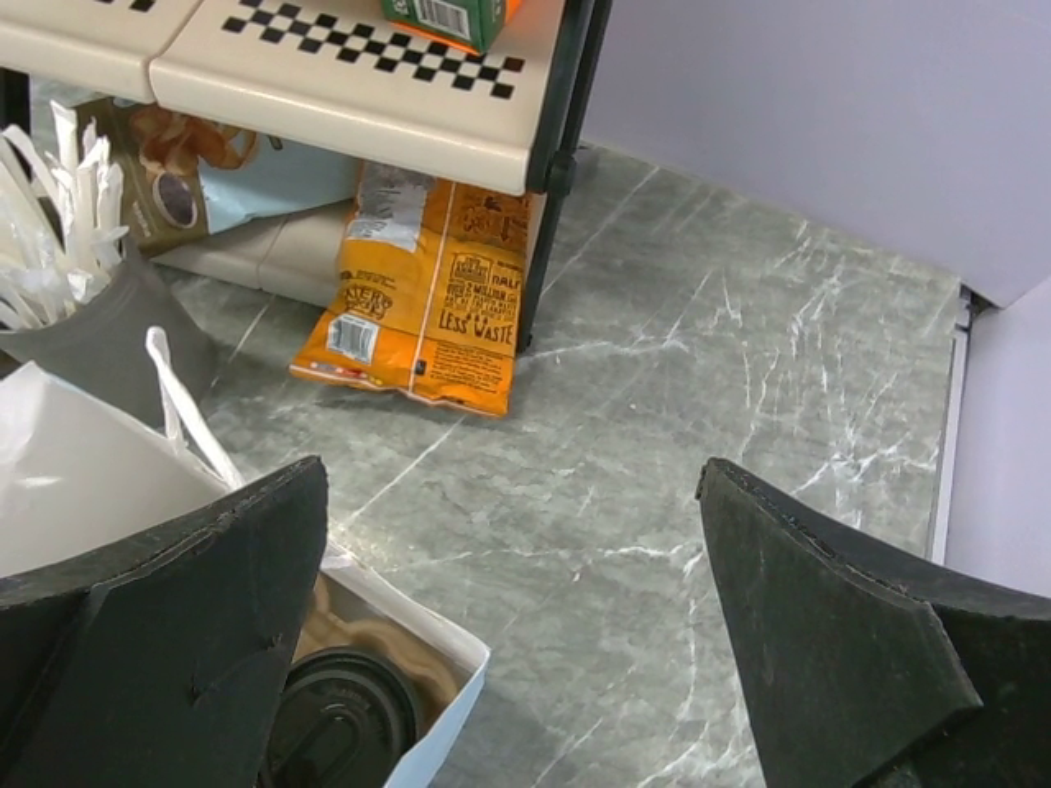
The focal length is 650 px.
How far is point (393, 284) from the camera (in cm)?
50.7
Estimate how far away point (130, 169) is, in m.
0.538
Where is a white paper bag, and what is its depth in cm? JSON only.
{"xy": [89, 476], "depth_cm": 29.8}
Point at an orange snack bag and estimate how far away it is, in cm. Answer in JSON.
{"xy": [421, 320], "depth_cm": 51.0}
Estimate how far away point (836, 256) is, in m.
0.645
